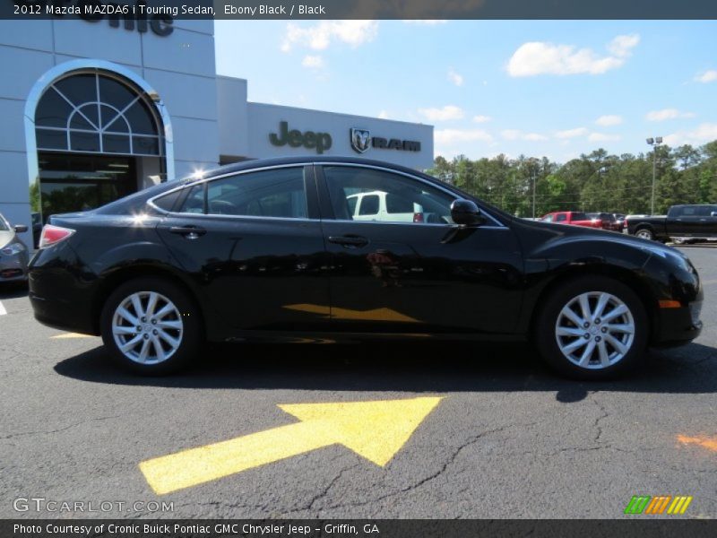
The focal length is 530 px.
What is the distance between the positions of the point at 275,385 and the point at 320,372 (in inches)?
16.1

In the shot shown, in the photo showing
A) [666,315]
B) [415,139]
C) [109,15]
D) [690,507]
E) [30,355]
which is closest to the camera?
[690,507]

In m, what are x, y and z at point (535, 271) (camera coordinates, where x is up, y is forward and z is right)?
(-0.02, 3.74, 1.25)

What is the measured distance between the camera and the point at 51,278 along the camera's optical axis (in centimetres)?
397

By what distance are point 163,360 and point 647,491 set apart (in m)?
3.12

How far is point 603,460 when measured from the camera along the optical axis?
8.62 feet

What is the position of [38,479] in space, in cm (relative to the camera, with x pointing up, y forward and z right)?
(-97, 244, -148)

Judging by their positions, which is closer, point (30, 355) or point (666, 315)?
point (666, 315)

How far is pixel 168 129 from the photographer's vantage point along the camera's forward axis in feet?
55.8

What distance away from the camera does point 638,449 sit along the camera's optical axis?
274 cm

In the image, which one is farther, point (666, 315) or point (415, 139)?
point (415, 139)

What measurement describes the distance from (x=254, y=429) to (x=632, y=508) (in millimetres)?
1895

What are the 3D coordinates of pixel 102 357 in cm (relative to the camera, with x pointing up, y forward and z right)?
(-73, 442, -213)

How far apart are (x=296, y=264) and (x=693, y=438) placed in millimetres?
2616

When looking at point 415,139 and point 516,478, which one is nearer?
point 516,478

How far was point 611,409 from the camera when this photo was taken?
3.28 meters

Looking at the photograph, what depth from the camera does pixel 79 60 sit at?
15180mm

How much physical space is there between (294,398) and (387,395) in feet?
2.02

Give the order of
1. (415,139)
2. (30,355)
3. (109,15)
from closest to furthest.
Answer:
(30,355) < (109,15) < (415,139)

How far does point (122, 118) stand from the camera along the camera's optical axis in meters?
16.3

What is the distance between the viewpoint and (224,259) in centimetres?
382

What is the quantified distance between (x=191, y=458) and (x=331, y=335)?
143cm

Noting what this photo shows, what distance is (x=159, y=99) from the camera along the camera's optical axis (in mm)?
16750
